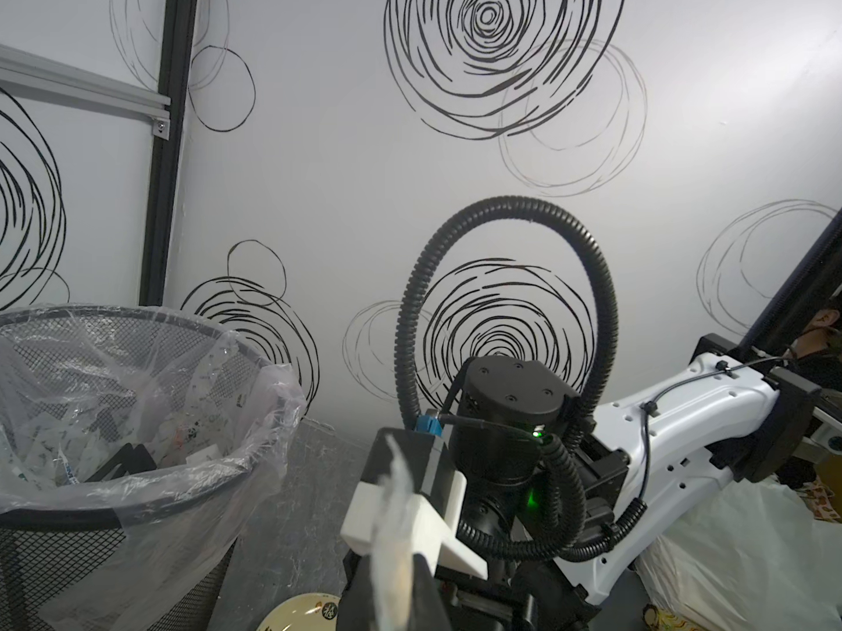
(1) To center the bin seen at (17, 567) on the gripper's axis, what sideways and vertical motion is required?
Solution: Left by 7.8 in; down by 4.0 in.
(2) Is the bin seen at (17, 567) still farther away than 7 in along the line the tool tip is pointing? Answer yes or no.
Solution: No.
